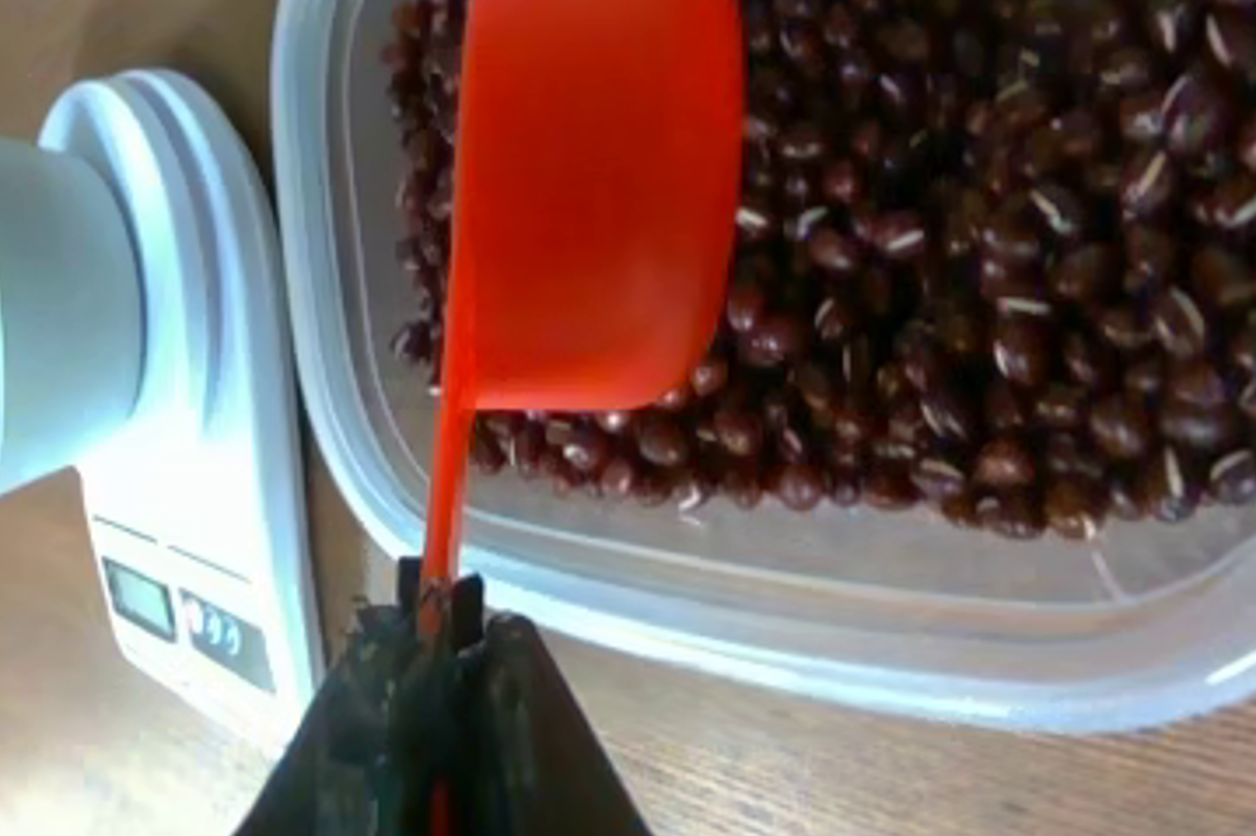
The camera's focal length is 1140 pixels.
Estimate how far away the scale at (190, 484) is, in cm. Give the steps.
Actual size: about 21.8 cm
Opposite edges: (146, 70), (216, 717)
Apparent size = sqrt((216 - 146)^2 + (717 - 70)^2) = 651 px
Distance from the camera = focal length * actual size / apparent size = 1140 * 21.8 / 651 = 38.2 cm
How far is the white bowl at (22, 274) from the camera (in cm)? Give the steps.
Actual size: about 9.9 cm
Opposite edges: (5, 141), (38, 475)
Apparent size = sqrt((38 - 5)^2 + (475 - 141)^2) = 336 px
Distance from the camera = focal length * actual size / apparent size = 1140 * 9.9 / 336 = 33.6 cm
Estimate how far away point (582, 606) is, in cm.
15.1
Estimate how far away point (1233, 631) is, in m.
0.088
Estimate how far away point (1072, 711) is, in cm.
9.8
